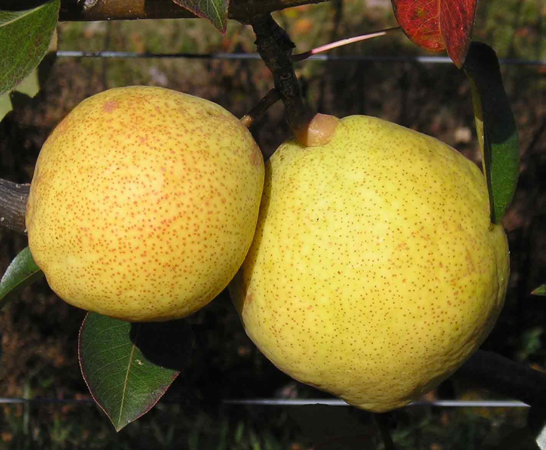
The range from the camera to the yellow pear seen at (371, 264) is thirteen inches.
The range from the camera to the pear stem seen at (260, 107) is fourteen inches.
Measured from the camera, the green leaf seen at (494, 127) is thirteen inches away.
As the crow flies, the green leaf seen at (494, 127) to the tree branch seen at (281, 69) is three inches.
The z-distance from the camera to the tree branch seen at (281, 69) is thirteen inches.
